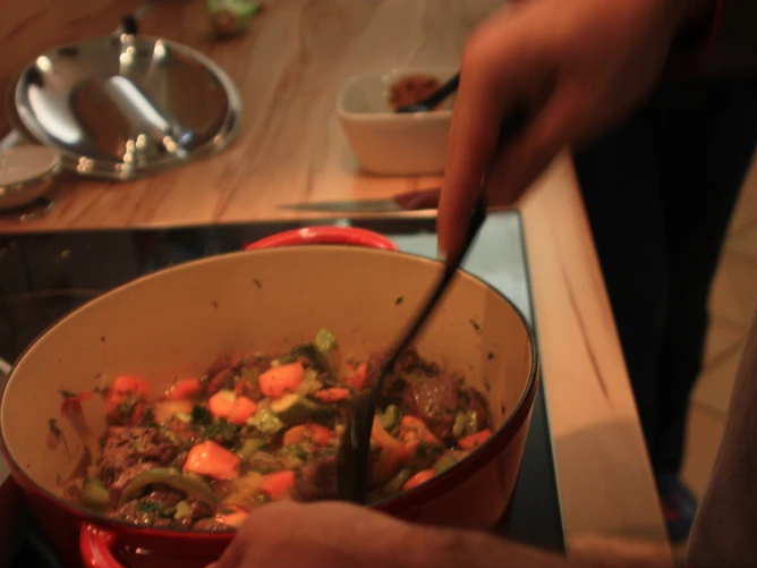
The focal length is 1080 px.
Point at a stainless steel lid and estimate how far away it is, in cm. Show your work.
Pixel: (127, 106)
Endpoints: (14, 99), (238, 110)
Apparent size = √((238 − 14)² + (110 − 99)²) = 224 px
True size ≈ 21.2 cm
Distance = focal length × true size ÷ apparent size = 1080 × 21.2 ÷ 224 = 102.2 cm
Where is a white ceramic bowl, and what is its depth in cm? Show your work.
Pixel: (392, 128)
Endpoints: (340, 90), (445, 159)
Apparent size = √((445 − 340)² + (159 − 90)²) = 126 px
True size ≈ 10.6 cm
Distance = focal length × true size ÷ apparent size = 1080 × 10.6 ÷ 126 = 90.9 cm
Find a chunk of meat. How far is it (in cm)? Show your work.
Pixel: (134, 450)
Endpoints: (99, 459), (171, 441)
Apparent size = √((171 − 99)² + (459 − 441)²) = 74 px
True size ≈ 4.5 cm
Distance = focal length × true size ÷ apparent size = 1080 × 4.5 ÷ 74 = 65.7 cm
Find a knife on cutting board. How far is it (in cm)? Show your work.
Pixel: (377, 204)
Endpoints: (278, 206), (511, 209)
Apparent size = √((511 − 278)² + (209 − 206)²) = 233 px
True size ≈ 19.0 cm
Distance = focal length × true size ÷ apparent size = 1080 × 19.0 ÷ 233 = 88.1 cm
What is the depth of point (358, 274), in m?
0.704
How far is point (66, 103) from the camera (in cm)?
100.3
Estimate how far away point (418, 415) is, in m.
0.675
